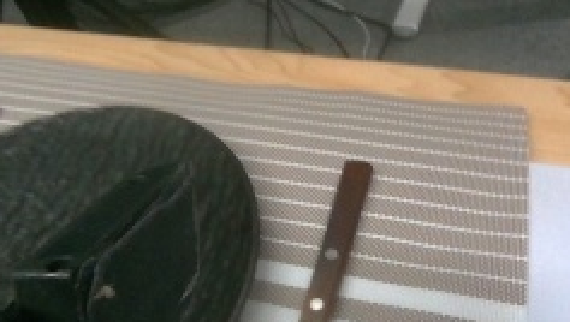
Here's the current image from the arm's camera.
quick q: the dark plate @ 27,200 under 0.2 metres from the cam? nope
